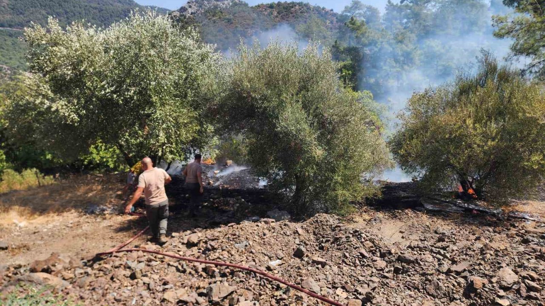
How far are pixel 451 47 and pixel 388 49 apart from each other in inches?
325

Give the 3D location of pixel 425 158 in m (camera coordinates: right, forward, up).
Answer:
(5.41, 11.34, -0.20)

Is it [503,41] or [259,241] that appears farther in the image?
[503,41]

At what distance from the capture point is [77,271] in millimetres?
5805

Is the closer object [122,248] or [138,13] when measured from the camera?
[122,248]

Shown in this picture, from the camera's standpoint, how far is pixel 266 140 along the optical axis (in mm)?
9680

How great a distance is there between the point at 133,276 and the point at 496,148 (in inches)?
420

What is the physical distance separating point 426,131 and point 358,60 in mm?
34569

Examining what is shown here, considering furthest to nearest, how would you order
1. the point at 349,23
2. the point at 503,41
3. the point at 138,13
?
1. the point at 349,23
2. the point at 503,41
3. the point at 138,13

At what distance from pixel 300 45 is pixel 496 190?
57.2 m

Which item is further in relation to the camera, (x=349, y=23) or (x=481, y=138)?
(x=349, y=23)

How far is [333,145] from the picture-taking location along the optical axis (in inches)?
379

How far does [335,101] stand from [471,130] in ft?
15.0

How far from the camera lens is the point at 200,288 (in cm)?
551

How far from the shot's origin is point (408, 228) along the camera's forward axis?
9.02 metres

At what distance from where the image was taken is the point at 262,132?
374 inches

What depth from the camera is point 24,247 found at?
23.4ft

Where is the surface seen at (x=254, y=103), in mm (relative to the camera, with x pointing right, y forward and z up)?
(-521, 9273, 1417)

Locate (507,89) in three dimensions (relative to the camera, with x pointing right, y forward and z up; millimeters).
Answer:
(8201, 11219, 2204)

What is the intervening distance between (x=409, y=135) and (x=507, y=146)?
359 centimetres

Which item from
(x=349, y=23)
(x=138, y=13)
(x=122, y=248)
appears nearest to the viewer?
(x=122, y=248)

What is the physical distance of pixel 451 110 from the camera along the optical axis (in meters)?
11.2

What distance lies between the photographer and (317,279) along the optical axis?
18.5ft
